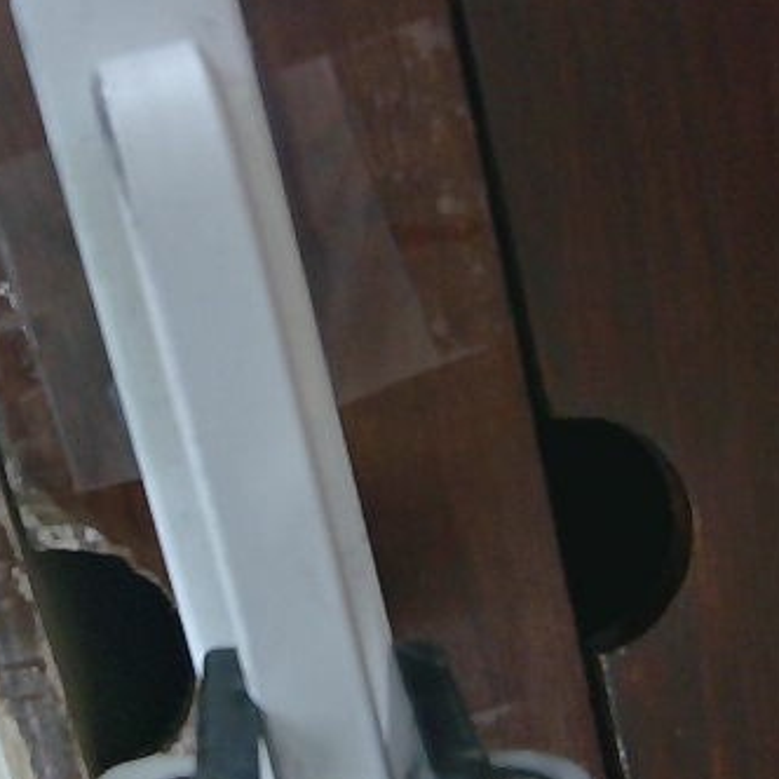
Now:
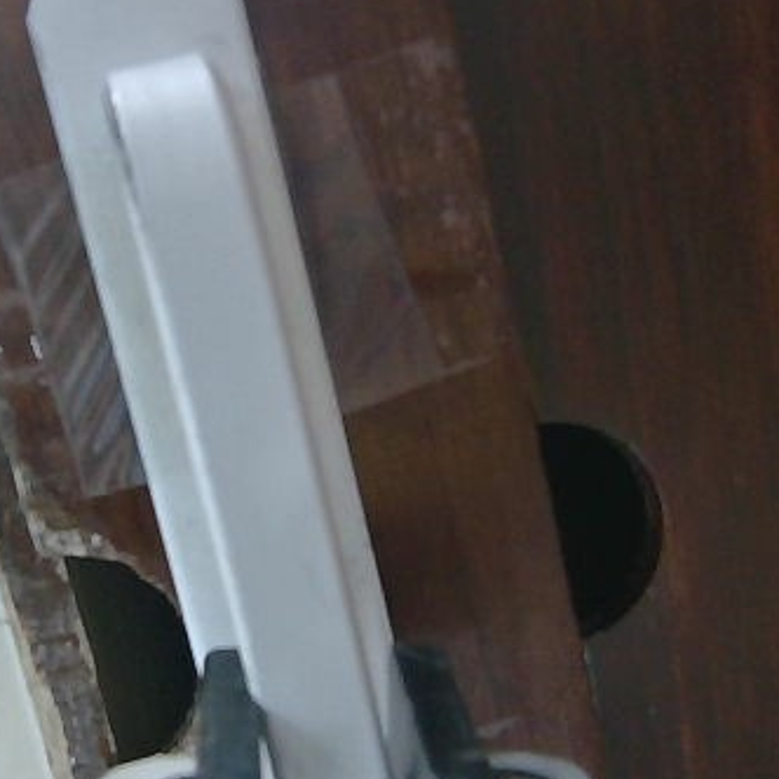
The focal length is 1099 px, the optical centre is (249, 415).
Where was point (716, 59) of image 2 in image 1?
[757, 5]
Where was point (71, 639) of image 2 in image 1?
[37, 664]
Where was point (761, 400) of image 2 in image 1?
out of view
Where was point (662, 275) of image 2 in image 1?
[694, 251]
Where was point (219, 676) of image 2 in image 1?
on the gripper
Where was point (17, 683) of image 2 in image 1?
out of view
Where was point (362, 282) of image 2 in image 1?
[357, 263]
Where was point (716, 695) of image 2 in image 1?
[750, 713]
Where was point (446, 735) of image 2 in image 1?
on the gripper
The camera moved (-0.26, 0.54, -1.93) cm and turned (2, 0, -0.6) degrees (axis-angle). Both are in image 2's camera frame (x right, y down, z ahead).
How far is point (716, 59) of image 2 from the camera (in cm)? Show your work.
Same point in image 1: (757, 5)
Lens distortion: small
Corrected for the turn = (757, 5) rotated by (-2, 0, 0.6) degrees = (755, 53)
Disparity in x = 755 - 716 = 39 px
Pixels from centre = 755 - 249 = 506 px
Depth = (focal length * move right - pixels from centre * move ahead) / disparity = (1099 * (-0.26) - 506 * (-1.93)) / 39 = (-285.74 - (-976.58)) / 39 = 690.84 / 39 = 17.7 cm
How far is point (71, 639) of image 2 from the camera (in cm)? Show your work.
Same point in image 1: (37, 664)
Lens distortion: small
Corrected for the turn = (37, 664) rotated by (-2, 0, 0.6) degrees = (32, 702)
Disparity in y = 702 - 639 = 63 px
Pixels from centre = 702 - 415 = 287 px
Depth = (focal length * move down - pixels from centre * move ahead) / disparity = (1099 * 0.54 - 287 * (-1.93)) / 63 = (593.46 - (-553.91)) / 63 = 1147.37 / 63 = 18.2 cm
